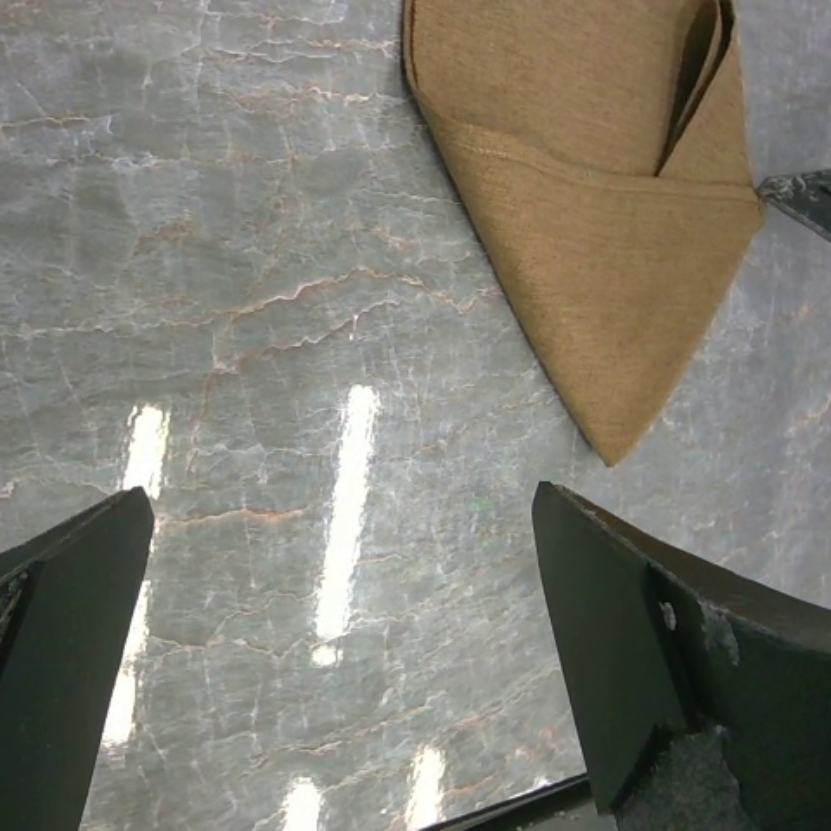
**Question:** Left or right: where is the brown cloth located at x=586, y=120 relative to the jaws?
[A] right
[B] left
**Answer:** [A]

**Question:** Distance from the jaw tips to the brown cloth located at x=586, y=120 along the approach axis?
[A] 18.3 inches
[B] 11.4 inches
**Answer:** [B]

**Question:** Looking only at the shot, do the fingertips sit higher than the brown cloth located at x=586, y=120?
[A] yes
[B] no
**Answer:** [B]

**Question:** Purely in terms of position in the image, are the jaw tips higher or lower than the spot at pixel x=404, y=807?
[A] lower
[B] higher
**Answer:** [B]

